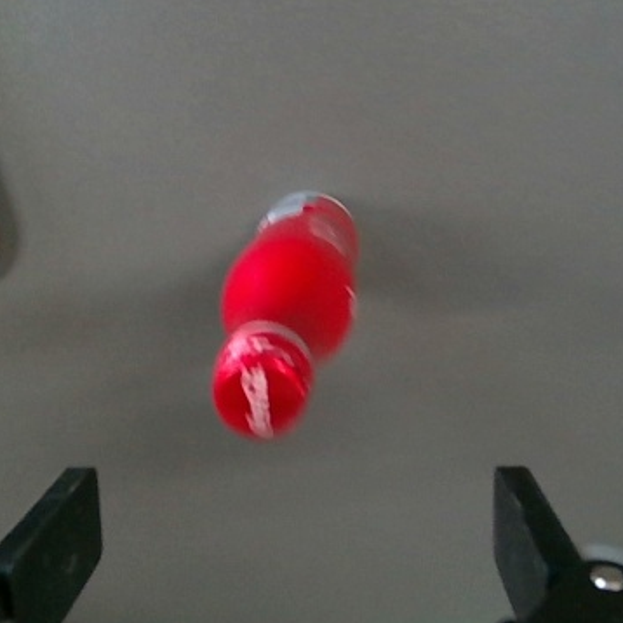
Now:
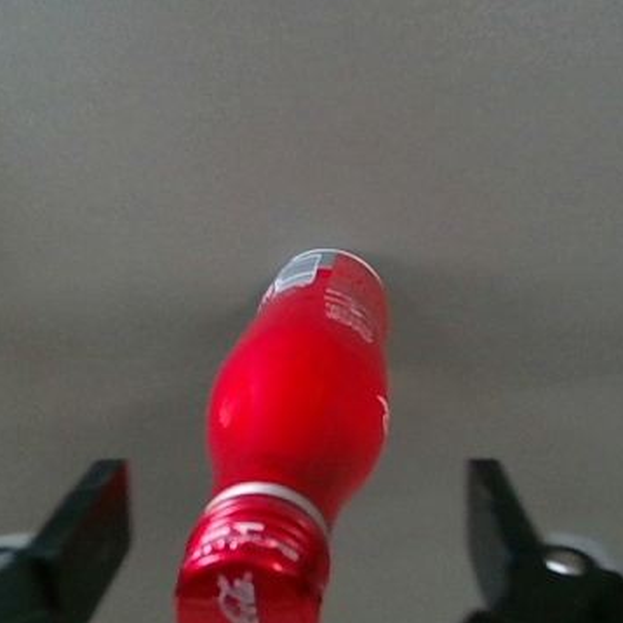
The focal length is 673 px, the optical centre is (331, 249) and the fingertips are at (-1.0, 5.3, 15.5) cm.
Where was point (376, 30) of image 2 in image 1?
[353, 15]
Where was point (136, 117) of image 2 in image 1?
[154, 81]
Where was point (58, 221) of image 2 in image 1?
[87, 167]
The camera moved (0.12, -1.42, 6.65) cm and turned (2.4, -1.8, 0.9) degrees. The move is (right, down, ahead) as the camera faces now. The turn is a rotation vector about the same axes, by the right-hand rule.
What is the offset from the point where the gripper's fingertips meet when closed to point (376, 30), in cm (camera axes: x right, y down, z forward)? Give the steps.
Same point in image 1: (353, 15)
Lens distortion: small
Corrected for the turn = (353, 15) rotated by (-2.4, 1.8, -0.9) degrees = (370, 45)
Disparity in y = 45 - 30 = 15 px
Pixels from centre = 45 - 249 = -204 px
Depth = (focal length · move down - pixels from centre · move ahead) / disparity = (673 · (-1.42) - (-204) · 6.65) / 15 = (-955.66 - (-1356.6)) / 15 = 400.94 / 15 = 26.7 cm
Right of the camera = (x - centre x) · depth / focal length = (376 - 331) · 26.7 / 673 = 1.8 cm
Down from the camera = (y - centre y) · depth / focal length = (30 - 249) · 26.7 / 673 = -8.7 cm
From the fingertips = (right, down, depth) - fingertips = (1.8, -8.7, 26.7) - (-1.0, 5.3, 15.5) = (2.8, -14.0, 11.2) cm
Between the fingers? no
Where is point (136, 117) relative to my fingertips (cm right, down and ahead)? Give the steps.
Same point in image 1: (154, 81)
Lens distortion: small
Corrected for the turn = (154, 81) rotated by (-2.4, 1.8, -0.9) degrees = (176, 114)
Disparity in x = 176 - 136 = 40 px
Pixels from centre = 176 - 331 = -155 px
Depth = (focal length · move right - pixels from centre · move ahead) / disparity = (673 · 0.12 - (-155) · 6.65) / 40 = (80.76 - (-1030.75)) / 40 = 1111.51 / 40 = 27.8 cm
Right of the camera = (x - centre x) · depth / focal length = (136 - 331) · 27.8 / 673 = -8.1 cm
Down from the camera = (y - centre y) · depth / focal length = (117 - 249) · 27.8 / 673 = -5.5 cm
From the fingertips = (right, down, depth) - fingertips = (-8.1, -5.5, 27.8) - (-1.0, 5.3, 15.5) = (-7.1, -10.8, 12.3) cm
Between the fingers? no
